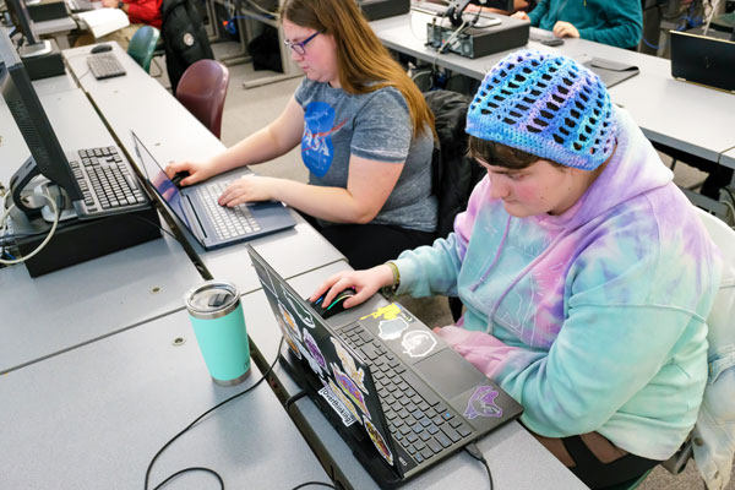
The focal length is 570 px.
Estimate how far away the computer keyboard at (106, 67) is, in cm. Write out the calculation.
Edge pixels: (89, 71), (122, 64)
Actual size ≈ 16.0 cm
Size in the image = sqrt((122 - 89)^2 + (71 - 64)^2) = 34 px
Distance from the camera = focal length * actual size / size in the image = 570 * 16.0 / 34 = 268.2 cm
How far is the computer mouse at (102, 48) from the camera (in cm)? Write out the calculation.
Edge pixels: (90, 50), (112, 47)
Actual size ≈ 12.4 cm
Size in the image = sqrt((112 - 90)^2 + (50 - 47)^2) = 22 px
Distance from the camera = focal length * actual size / size in the image = 570 * 12.4 / 22 = 321.3 cm
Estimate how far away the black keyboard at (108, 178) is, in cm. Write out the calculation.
Edge pixels: (73, 204), (144, 192)
Actual size ≈ 18.2 cm
Size in the image = sqrt((144 - 73)^2 + (204 - 192)^2) = 72 px
Distance from the camera = focal length * actual size / size in the image = 570 * 18.2 / 72 = 144.1 cm
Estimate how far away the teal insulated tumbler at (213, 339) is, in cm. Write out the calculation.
Edge pixels: (208, 281), (234, 385)
Actual size ≈ 17.0 cm
Size in the image = sqrt((234 - 208)^2 + (385 - 281)^2) = 107 px
Distance from the camera = focal length * actual size / size in the image = 570 * 17.0 / 107 = 90.6 cm
